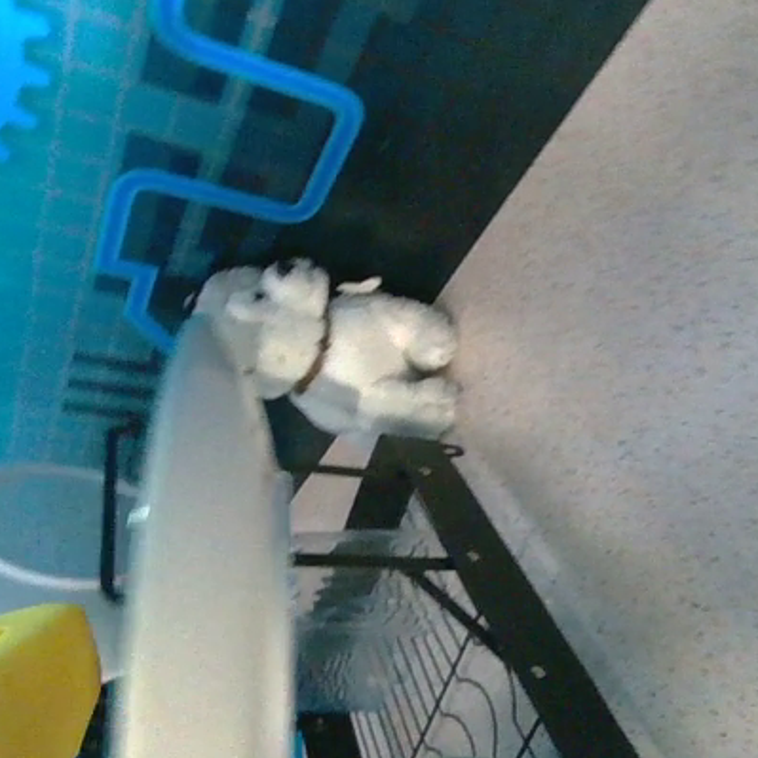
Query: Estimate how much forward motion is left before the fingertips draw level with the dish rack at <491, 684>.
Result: 11.1 inches.
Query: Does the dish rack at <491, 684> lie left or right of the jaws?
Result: It's right for the dish rack at <491, 684>.
